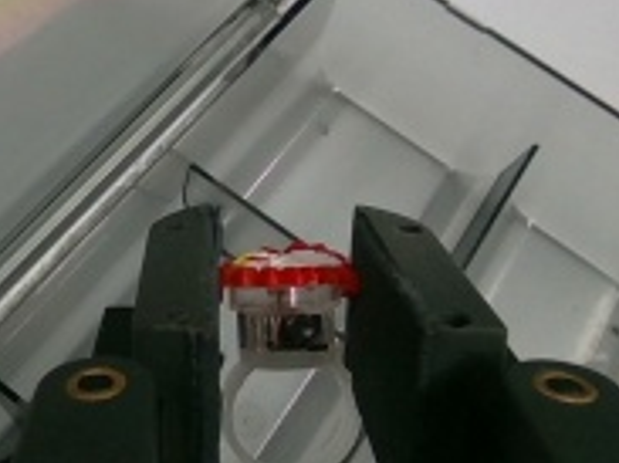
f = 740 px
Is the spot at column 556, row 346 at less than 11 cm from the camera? No
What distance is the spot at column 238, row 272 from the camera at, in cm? Measured from the camera, the spot at column 238, row 272 is 9.5 cm away.
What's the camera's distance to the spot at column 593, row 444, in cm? The spot at column 593, row 444 lies at roughly 6.6 cm from the camera.
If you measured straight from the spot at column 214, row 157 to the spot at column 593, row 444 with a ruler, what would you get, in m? A string stretched from the spot at column 214, row 157 to the spot at column 593, row 444 would measure 0.129 m.
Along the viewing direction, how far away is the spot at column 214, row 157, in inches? The spot at column 214, row 157 is at a depth of 7.1 in.
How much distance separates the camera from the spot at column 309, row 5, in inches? The depth of the spot at column 309, row 5 is 6.3 in.
